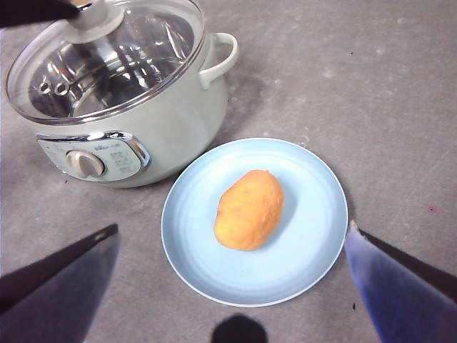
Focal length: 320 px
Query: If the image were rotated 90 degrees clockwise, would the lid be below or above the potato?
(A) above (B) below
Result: (A) above
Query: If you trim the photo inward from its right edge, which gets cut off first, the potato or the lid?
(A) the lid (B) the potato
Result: (B) the potato
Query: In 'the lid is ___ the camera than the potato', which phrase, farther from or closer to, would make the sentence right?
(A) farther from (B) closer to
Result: (A) farther from
